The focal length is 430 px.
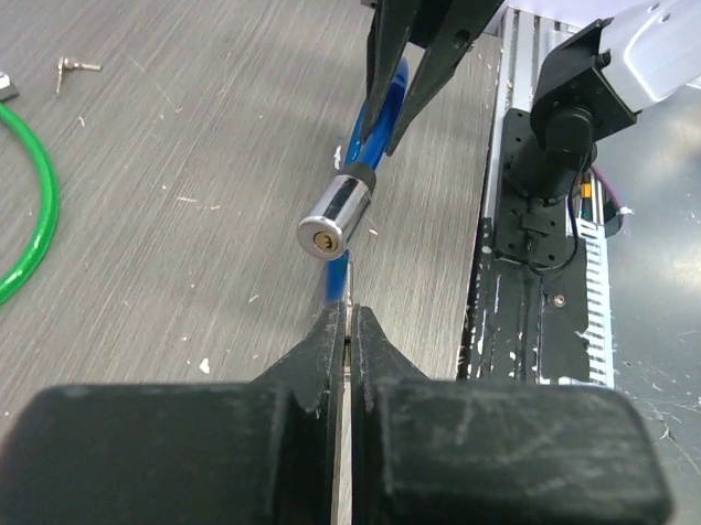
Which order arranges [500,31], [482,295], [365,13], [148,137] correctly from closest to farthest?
[482,295] → [148,137] → [365,13] → [500,31]

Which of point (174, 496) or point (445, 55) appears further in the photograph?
point (445, 55)

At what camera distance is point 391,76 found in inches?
9.84

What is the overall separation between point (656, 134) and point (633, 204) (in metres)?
0.132

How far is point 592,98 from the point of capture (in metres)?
0.323

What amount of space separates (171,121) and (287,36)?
184 mm

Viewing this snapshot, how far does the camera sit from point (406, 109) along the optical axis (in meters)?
0.259

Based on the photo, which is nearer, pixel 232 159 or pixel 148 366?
pixel 148 366

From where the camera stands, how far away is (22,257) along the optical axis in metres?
0.331

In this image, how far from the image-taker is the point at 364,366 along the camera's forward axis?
0.090 metres

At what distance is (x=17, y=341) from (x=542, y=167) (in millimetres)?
454

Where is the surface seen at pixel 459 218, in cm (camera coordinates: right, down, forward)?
(10.7, -4.3, 42.5)

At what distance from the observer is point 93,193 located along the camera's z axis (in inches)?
14.92

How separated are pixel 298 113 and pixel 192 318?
0.798ft

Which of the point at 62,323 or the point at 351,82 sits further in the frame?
the point at 351,82

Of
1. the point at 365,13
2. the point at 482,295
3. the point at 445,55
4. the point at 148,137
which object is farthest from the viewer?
the point at 365,13

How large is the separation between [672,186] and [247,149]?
47.3 centimetres

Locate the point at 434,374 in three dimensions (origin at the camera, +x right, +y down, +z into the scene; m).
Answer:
(0.068, 0.091, 0.350)

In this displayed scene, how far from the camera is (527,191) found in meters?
0.426

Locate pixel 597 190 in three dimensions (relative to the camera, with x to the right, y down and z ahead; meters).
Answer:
(0.270, -0.079, 0.469)

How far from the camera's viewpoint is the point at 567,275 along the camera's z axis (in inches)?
16.03

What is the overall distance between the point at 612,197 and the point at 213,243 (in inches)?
16.31

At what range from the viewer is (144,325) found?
33.3 centimetres
